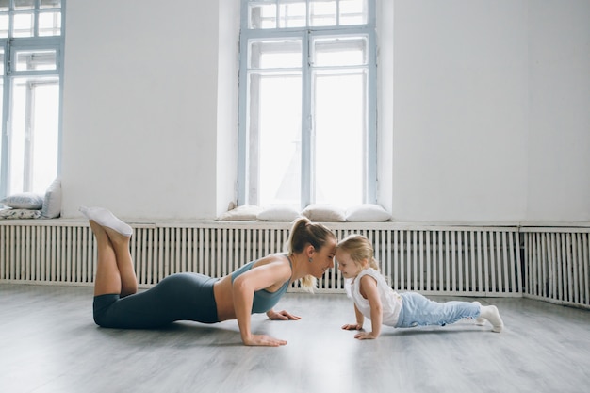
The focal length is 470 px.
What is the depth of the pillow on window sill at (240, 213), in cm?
407.4
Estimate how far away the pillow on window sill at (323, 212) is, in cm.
393.2
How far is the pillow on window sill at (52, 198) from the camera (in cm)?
430.5
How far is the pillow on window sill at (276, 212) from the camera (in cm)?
396.3
